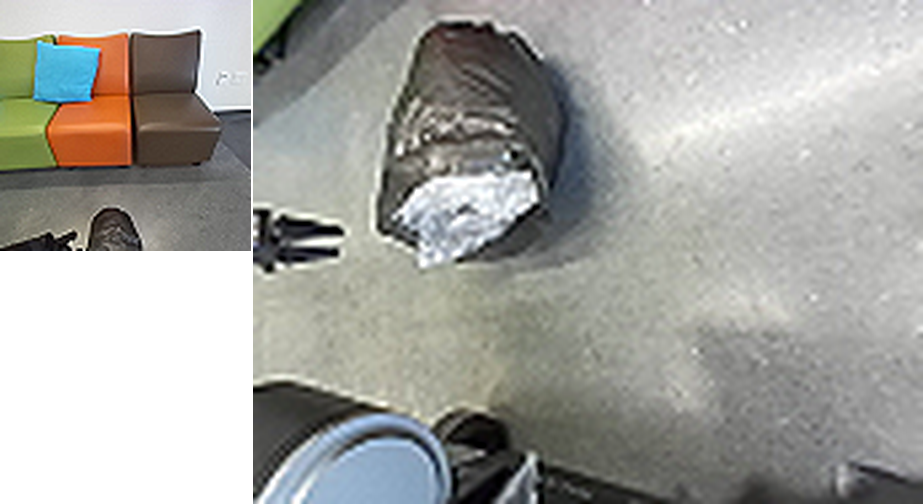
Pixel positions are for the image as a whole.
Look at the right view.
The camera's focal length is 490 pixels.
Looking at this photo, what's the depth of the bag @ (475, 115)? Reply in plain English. The bag @ (475, 115) lies at roughly 0.622 metres from the camera.
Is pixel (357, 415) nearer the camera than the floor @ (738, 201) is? Yes.
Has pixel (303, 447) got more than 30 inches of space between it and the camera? No.
